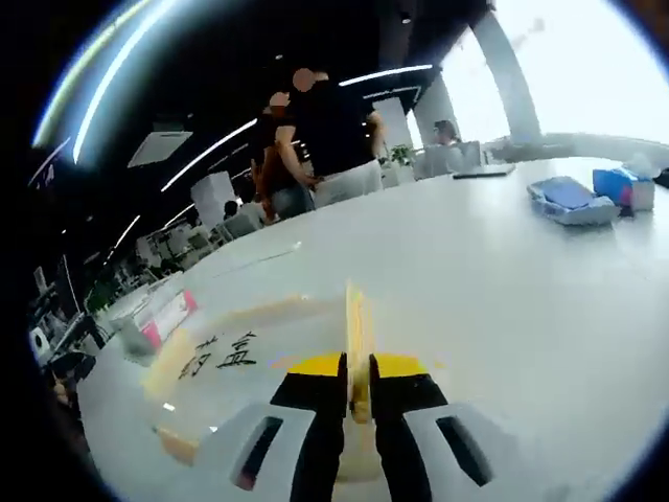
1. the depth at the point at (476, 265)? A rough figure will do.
204mm
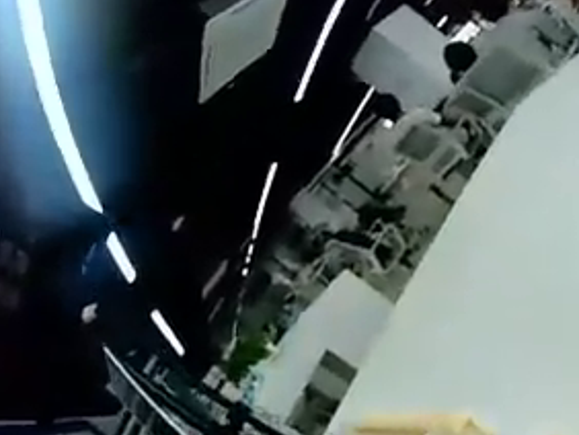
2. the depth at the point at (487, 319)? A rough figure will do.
343mm
